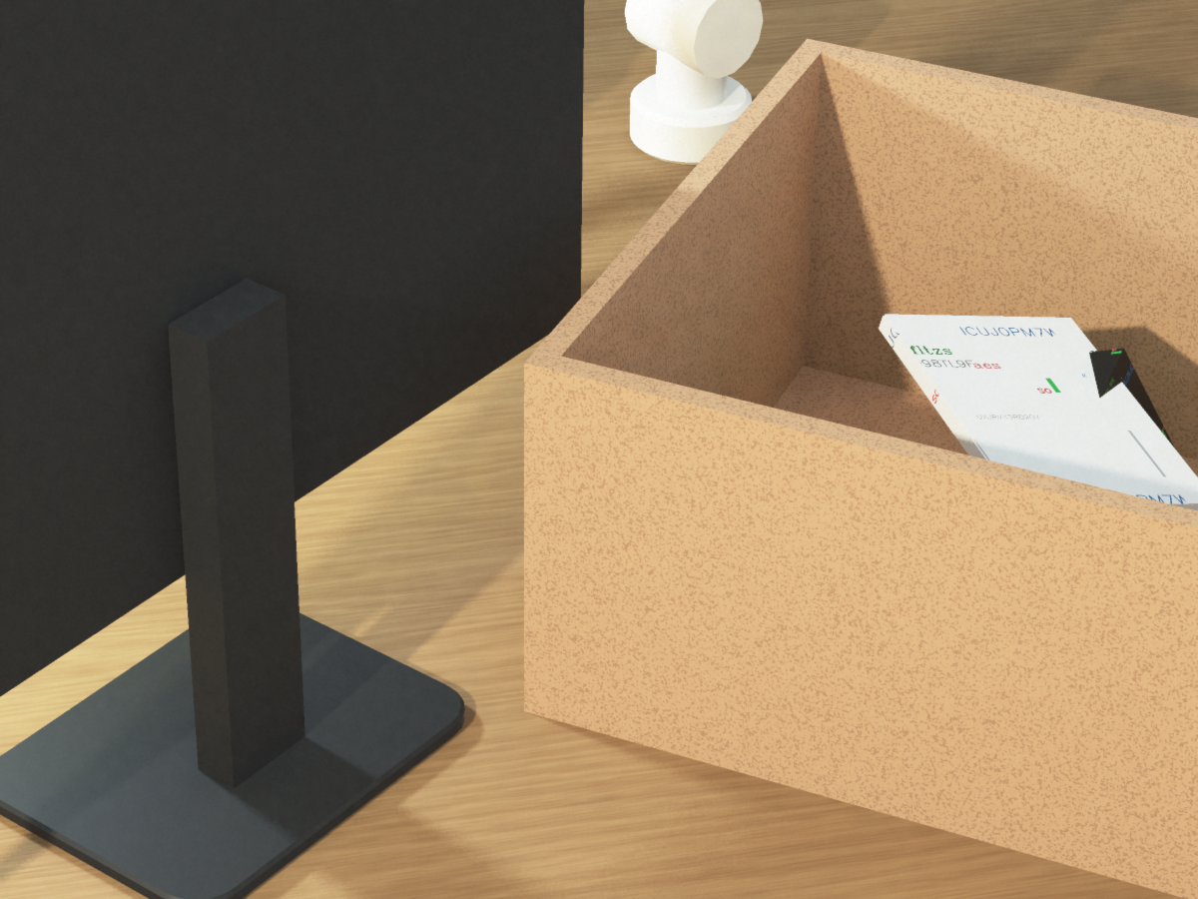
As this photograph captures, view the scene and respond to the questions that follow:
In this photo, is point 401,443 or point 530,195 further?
point 401,443

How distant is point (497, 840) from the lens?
1702 millimetres

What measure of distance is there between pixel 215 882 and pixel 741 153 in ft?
1.680

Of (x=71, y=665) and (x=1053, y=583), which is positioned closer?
(x=1053, y=583)

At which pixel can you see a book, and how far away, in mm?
(1038, 403), 1792 mm

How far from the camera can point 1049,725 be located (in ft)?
5.417

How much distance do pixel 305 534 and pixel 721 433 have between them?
14.57 inches

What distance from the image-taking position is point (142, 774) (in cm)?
172.7

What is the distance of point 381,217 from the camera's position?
5.558 ft

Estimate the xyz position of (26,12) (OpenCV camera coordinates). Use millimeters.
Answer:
(-246, -187, 1432)

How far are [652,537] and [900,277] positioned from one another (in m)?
0.390

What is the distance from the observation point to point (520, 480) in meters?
1.976

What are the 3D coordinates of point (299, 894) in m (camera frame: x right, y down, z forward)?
(-0.150, 0.222, 1.666)

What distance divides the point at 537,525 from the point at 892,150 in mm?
392

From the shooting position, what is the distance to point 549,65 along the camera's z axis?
1769 mm

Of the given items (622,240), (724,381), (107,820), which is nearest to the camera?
(107,820)

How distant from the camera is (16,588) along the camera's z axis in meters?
1.562

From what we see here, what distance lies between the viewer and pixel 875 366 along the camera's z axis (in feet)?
6.757
